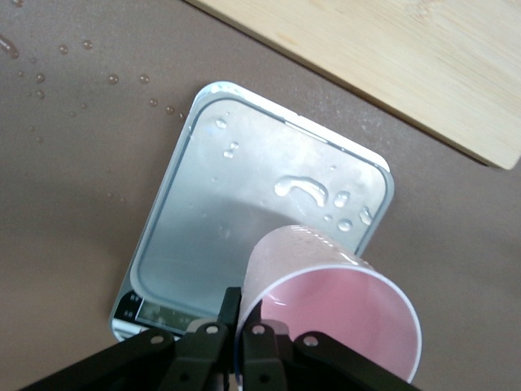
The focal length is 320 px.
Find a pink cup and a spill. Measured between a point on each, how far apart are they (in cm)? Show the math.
Pink cup: at (313, 287), depth ≈ 21.9 cm
Spill: at (286, 183), depth ≈ 19.9 cm
Difference across the image ≈ 7.4 cm
Depth difference = 21.9 - 19.9 = 2.0 cm
Straight-line distance = sqrt(difference across the image^2 + depth difference^2) = sqrt(7.4^2 + 2.0^2) = 7.7 cm
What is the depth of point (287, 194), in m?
0.201
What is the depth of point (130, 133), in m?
0.216
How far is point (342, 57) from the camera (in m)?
0.209
